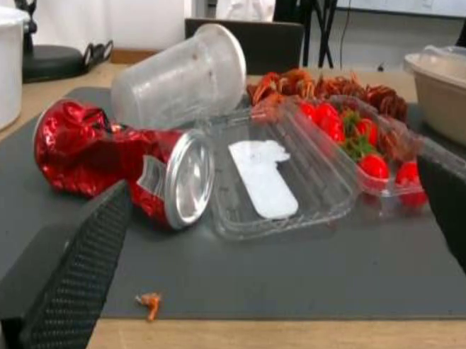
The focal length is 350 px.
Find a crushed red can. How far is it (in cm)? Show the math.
Position in the image: (84, 151)
Endpoints: (33, 142), (212, 185)
Size in pixels = √((212 − 33)² + (185 − 142)²) = 184 px
Actual size ≈ 14.0 cm
Depth = focal length × actual size / size in pixels = 350 × 14.0 / 184 = 26.6 cm
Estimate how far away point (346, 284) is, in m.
0.21
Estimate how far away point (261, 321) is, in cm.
18.3
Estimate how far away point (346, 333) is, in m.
0.18
